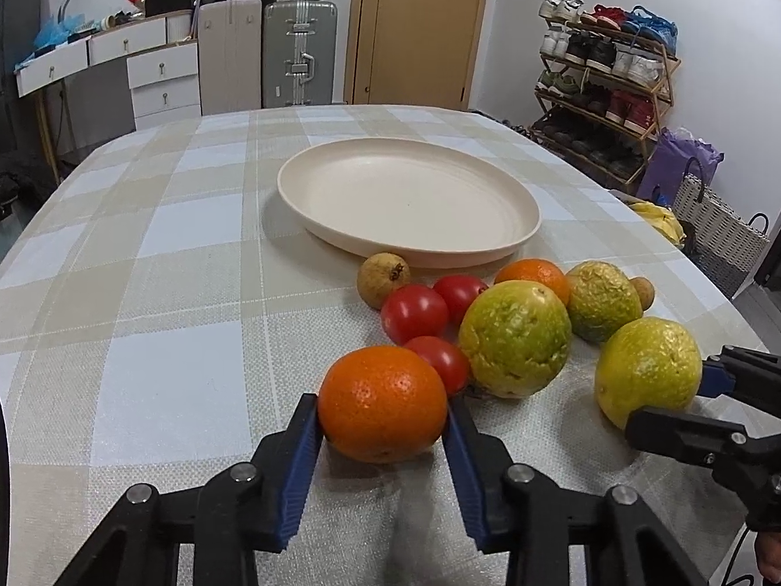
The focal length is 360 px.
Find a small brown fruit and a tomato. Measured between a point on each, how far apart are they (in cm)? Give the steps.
Small brown fruit: pixel (383, 272), depth ≈ 20.6 cm
Tomato: pixel (441, 354), depth ≈ 16.1 cm
Gap across the image ≈ 4.9 cm
Depth gap = 20.6 - 16.1 = 4.5 cm
Distance = √(gap across the image² + depth gap²) = √(4.9² + 4.5²) = 6.7 cm
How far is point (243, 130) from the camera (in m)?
0.466
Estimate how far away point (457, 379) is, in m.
0.159
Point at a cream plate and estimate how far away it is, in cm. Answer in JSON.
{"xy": [435, 204], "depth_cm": 32.5}
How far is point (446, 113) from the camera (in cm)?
64.3
